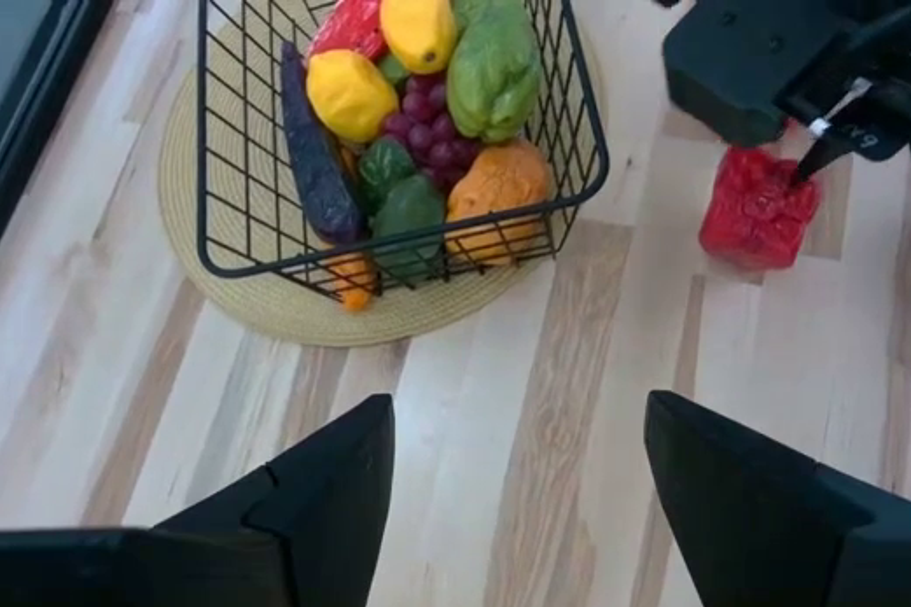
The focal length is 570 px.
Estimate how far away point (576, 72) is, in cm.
43.2
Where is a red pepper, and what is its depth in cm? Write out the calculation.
Pixel: (763, 210)
Endpoints: (713, 195), (805, 227)
Span in pixels = sqrt((805 - 713)^2 + (227 - 195)^2) = 97 px
Actual span: about 5.3 cm
Distance from the camera = focal length * actual span / span in pixels = 570 * 5.3 / 97 = 31.1 cm
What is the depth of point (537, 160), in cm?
36.9
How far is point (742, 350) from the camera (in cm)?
35.8
